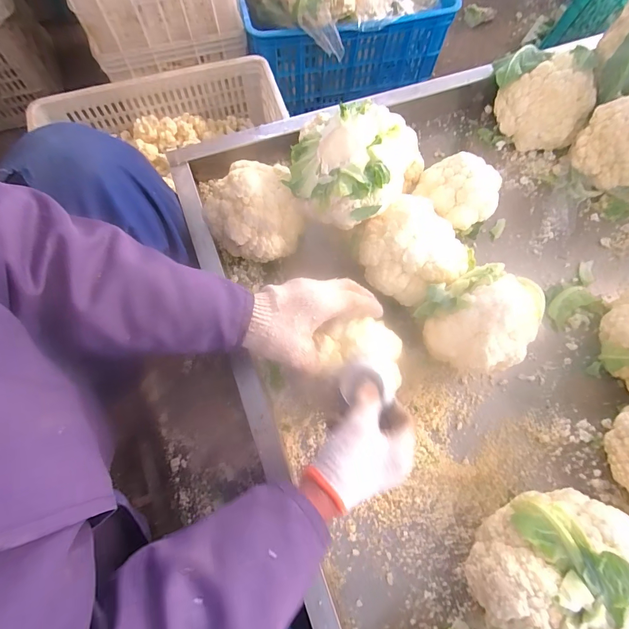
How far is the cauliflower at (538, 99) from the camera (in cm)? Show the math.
Edge pixels: (553, 54), (552, 150)
True size ≈ 16.8 cm
Size in the image = √((553 - 552)² + (150 - 54)²) = 96 px
Focal length ≈ 370 px
Distance = focal length × true size / size in the image = 370 × 16.8 / 96 = 64.8 cm
